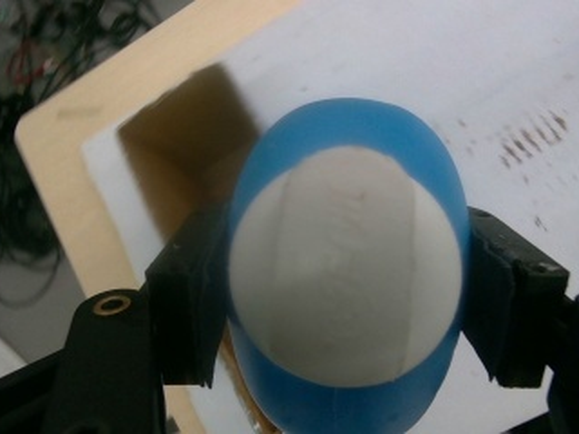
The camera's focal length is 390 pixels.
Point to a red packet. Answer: I'd need a view that shows the red packet, and this one doesn't.
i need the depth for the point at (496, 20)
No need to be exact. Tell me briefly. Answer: Depth: 41 centimetres.
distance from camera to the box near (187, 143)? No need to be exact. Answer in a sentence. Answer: I'd estimate 37 centimetres.
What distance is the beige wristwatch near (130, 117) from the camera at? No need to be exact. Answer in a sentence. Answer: I don't see the beige wristwatch anywhere in the frame.
